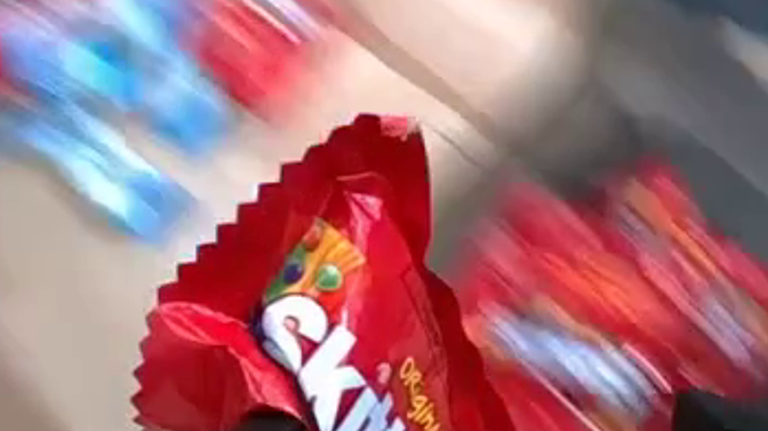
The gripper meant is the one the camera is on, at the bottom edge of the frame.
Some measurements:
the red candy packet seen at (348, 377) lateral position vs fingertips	left by 2.3 centimetres
